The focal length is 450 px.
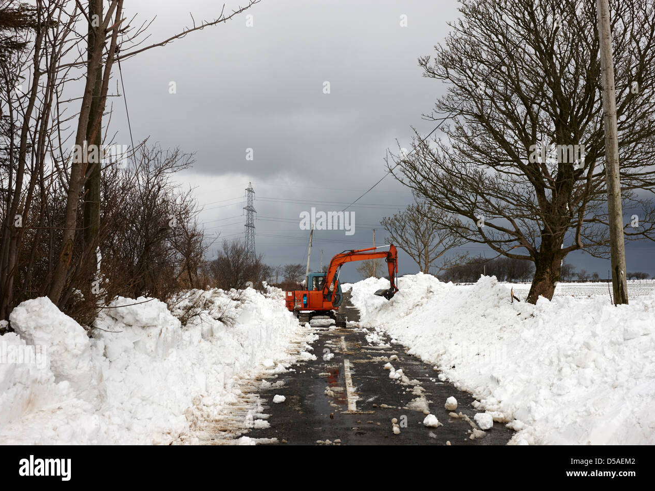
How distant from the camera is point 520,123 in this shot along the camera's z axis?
13.5m

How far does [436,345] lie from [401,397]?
5.62 meters

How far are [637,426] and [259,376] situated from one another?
680 cm

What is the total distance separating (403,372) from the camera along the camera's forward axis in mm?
10462

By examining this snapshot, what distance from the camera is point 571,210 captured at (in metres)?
12.3

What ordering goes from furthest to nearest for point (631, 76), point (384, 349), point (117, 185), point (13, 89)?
1. point (384, 349)
2. point (631, 76)
3. point (117, 185)
4. point (13, 89)

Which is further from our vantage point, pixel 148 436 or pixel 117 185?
pixel 117 185

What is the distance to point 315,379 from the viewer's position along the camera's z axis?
9.55 metres

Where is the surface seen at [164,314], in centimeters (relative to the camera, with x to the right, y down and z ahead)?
(-290, 123, 808)

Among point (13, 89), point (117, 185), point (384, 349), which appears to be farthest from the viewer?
point (384, 349)

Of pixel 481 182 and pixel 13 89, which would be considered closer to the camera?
pixel 13 89

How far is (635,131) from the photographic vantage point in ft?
38.4

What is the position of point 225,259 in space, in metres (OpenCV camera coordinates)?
(-5.88, 0.79, 26.26)

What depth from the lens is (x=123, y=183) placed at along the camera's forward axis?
9.83m

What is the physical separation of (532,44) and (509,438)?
11227 mm

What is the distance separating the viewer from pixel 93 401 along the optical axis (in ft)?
17.2

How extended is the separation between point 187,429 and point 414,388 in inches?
175

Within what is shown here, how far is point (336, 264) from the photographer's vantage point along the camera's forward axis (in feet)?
71.7

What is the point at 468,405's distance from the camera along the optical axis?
7697 millimetres

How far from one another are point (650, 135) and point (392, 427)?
34.3 ft

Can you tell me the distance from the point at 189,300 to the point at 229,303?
107 inches

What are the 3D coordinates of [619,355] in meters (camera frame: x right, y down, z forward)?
(4.40, 1.66, 6.86)

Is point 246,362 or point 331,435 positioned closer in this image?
point 331,435
